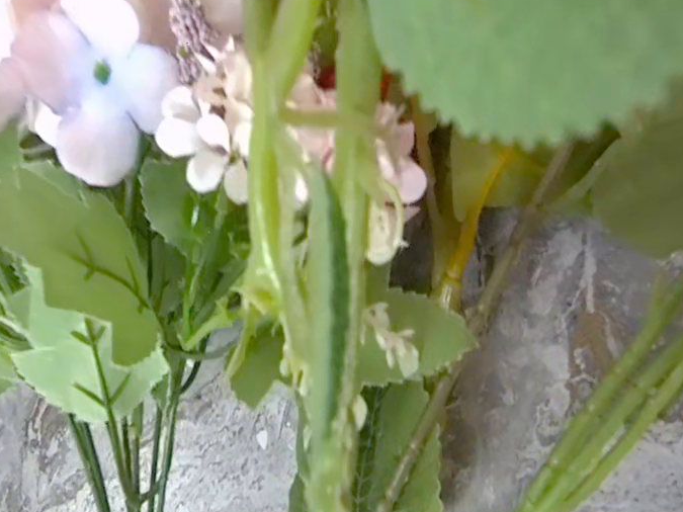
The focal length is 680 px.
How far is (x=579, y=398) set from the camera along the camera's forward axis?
0.198 m

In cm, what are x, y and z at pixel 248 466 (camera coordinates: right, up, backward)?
(-3.5, -7.3, -25.5)

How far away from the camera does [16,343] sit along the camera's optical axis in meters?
0.211

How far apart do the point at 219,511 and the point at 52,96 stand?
0.521 ft

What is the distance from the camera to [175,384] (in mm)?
210

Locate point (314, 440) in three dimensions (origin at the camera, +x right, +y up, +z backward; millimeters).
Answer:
(-4, -24, -98)

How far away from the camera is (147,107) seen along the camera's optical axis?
16.4 centimetres

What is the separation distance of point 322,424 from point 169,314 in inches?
4.07

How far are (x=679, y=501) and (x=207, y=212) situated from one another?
5.60 inches

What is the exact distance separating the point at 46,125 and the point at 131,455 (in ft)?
0.319

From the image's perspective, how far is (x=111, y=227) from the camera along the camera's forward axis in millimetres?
171

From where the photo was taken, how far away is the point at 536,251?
0.699ft

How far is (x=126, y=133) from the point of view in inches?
6.60

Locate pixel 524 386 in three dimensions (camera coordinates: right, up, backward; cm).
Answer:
(5.5, -3.6, -20.7)

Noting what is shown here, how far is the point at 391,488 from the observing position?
186mm

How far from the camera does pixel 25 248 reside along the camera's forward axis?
148 millimetres
